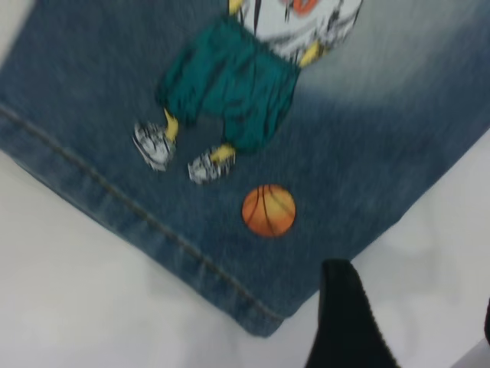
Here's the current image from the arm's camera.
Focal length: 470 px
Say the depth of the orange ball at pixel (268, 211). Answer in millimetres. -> About 246 millimetres
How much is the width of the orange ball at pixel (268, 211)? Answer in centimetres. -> About 2.8 centimetres
